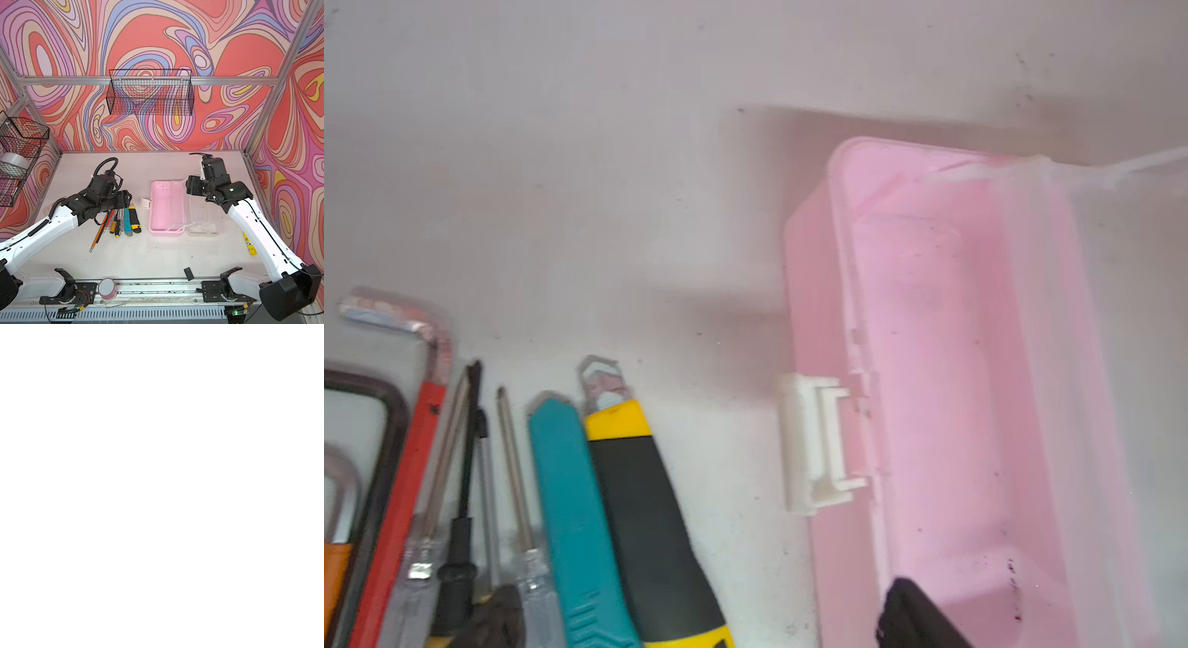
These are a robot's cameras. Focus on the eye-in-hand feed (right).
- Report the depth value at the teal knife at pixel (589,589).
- 232 mm
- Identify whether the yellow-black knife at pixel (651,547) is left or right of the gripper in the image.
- Left
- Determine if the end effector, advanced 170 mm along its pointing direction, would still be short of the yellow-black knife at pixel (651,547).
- No
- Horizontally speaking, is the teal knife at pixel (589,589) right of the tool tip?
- No
